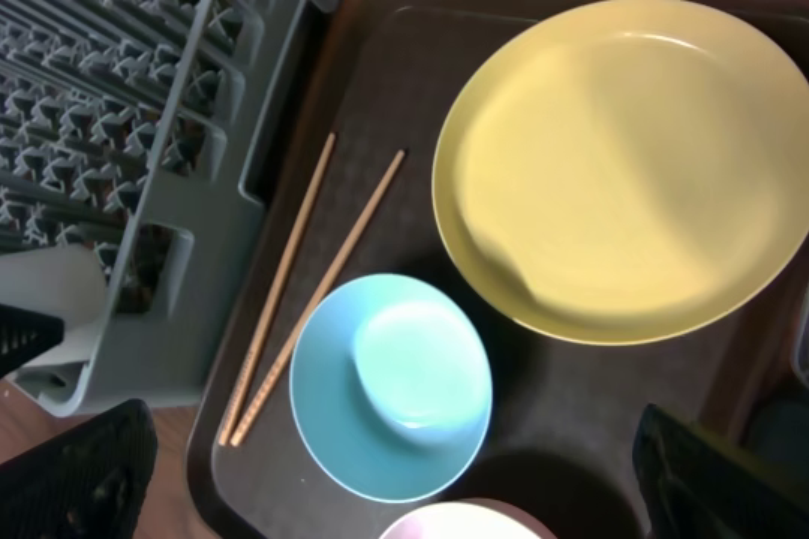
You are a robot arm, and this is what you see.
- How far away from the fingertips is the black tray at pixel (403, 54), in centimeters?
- The gap is 30.1 cm.
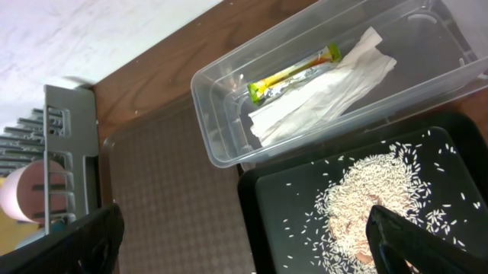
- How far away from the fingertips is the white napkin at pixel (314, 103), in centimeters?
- The gap is 27.7 cm.
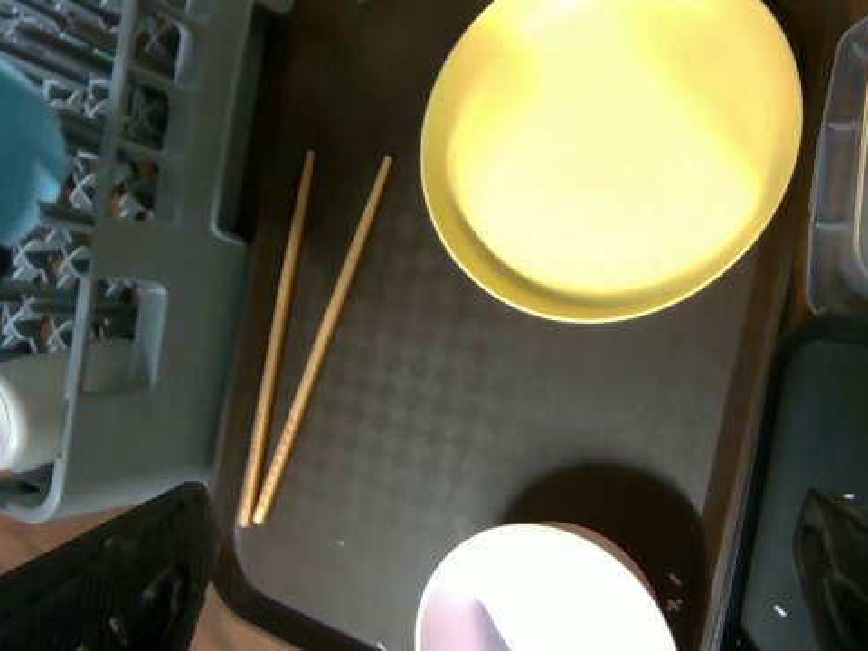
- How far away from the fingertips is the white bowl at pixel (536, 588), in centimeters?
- The gap is 22.7 cm.
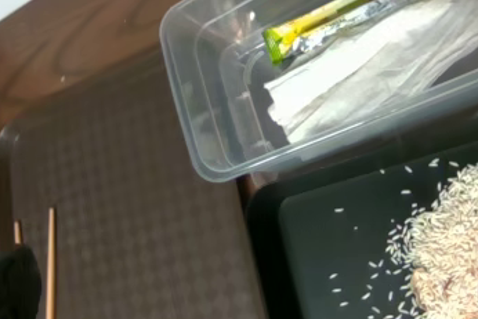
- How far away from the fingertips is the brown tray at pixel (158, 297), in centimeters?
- The gap is 33.9 cm.
